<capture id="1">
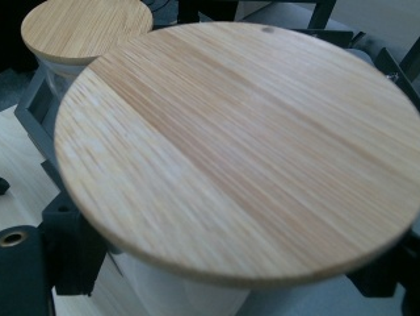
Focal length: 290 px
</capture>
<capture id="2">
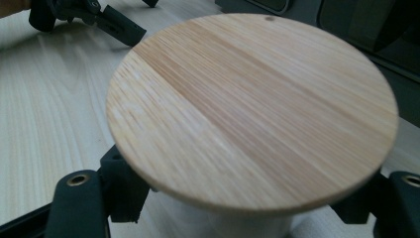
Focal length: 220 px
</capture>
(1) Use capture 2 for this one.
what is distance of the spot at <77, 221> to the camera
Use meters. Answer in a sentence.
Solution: The distance between the camera and the spot at <77, 221> comes out to 0.055 m.
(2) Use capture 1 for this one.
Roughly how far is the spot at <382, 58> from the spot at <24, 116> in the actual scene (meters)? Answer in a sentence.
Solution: Measured in 3D, the distance from the spot at <382, 58> to the spot at <24, 116> is 0.306 m.
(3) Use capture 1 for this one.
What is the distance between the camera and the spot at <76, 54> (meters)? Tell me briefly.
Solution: The spot at <76, 54> is at a depth of 0.126 m.
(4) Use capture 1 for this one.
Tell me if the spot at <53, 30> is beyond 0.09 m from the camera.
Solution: Yes.
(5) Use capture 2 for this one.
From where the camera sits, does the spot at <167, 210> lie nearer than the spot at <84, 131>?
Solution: Yes.
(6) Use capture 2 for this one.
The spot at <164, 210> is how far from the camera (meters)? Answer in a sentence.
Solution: The distance from the camera to the spot at <164, 210> is 0.111 m.
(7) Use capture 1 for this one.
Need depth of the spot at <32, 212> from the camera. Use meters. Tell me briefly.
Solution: The depth of the spot at <32, 212> is 0.302 m.
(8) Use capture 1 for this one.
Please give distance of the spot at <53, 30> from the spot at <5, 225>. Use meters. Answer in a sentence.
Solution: As the crow flies, the spot at <53, 30> to the spot at <5, 225> is 0.251 m.
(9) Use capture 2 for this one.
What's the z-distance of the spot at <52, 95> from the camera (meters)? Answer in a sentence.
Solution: Along the camera's viewing axis, the spot at <52, 95> is 0.187 m out.
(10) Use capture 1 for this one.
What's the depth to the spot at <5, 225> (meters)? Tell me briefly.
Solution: The spot at <5, 225> is at a depth of 0.290 m.
